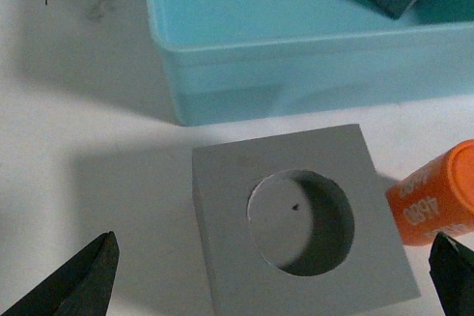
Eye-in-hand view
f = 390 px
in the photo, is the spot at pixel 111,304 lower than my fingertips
yes
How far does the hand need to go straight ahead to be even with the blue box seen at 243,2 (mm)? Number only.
274
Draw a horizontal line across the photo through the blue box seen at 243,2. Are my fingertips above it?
no
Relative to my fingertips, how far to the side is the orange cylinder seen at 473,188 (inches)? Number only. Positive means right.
+5
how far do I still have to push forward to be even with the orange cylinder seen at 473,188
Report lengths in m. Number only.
0.08
